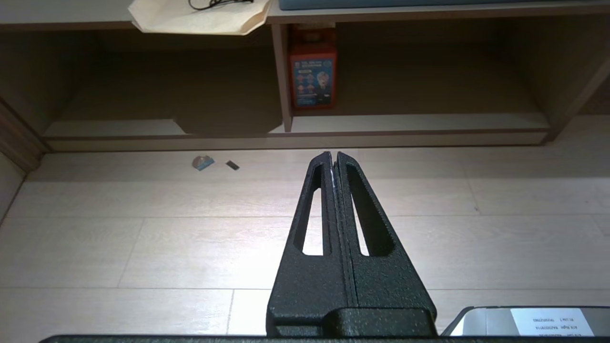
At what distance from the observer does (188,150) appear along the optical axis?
0.995m

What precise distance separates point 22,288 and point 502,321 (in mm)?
1013

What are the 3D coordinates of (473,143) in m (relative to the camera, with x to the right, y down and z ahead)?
(0.517, -0.098, 0.964)

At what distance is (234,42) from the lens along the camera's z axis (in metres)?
1.233

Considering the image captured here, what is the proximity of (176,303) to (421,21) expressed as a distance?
122.1cm

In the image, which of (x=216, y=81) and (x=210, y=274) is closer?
(x=210, y=274)

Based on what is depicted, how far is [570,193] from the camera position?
2.831 ft

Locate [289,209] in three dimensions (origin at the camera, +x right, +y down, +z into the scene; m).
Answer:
(-0.049, 0.096, 0.854)

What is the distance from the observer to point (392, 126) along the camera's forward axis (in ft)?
3.088

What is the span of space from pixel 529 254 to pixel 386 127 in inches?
19.39

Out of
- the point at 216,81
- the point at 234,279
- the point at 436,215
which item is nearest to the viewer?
the point at 234,279

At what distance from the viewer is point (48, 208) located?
0.879 meters

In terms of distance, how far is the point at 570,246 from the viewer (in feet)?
2.512

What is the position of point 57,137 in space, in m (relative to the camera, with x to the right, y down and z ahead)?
(-0.787, -0.116, 0.963)

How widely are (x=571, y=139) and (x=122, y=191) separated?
1402 millimetres

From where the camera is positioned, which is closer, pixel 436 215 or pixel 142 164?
pixel 436 215

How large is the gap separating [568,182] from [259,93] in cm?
97.7

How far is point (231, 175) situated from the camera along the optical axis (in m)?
0.938

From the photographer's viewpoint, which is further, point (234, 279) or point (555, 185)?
point (555, 185)

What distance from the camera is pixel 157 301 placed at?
0.710 m

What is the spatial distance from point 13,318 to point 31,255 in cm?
15.9

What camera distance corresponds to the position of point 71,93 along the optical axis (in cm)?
107.8

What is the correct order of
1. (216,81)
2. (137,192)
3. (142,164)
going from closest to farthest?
(137,192) < (142,164) < (216,81)
